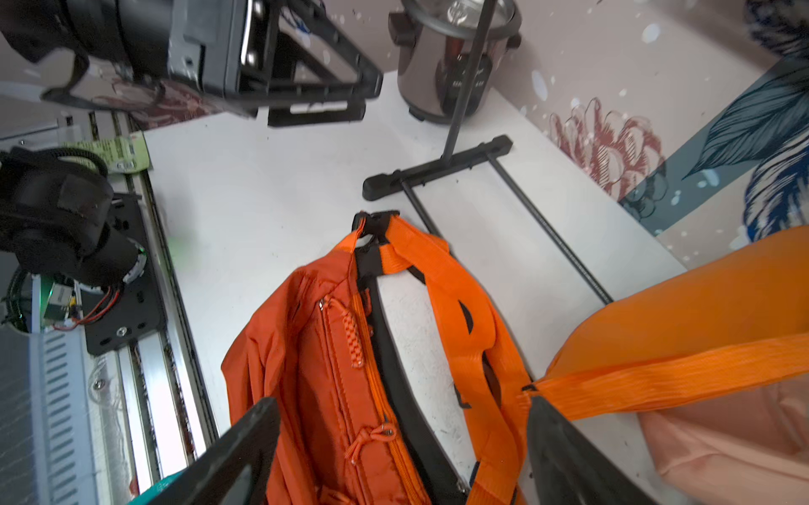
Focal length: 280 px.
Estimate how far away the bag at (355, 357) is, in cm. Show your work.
True size ≈ 32.7 cm
Endpoints: (225, 357), (520, 358)
Size in the image = sqrt((520 - 225)^2 + (358 - 357)^2) = 295 px
Depth = focal length * true size / size in the image = 280 * 32.7 / 295 = 31.0 cm
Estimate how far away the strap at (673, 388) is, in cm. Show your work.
True size ≈ 2.8 cm
Endpoints: (668, 359), (677, 405)
Size in the image = sqrt((677 - 668)^2 + (405 - 359)^2) = 47 px
Depth = focal length * true size / size in the image = 280 * 2.8 / 47 = 16.7 cm
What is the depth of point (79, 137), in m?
0.45
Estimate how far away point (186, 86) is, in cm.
14.2
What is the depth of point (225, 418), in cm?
30.6
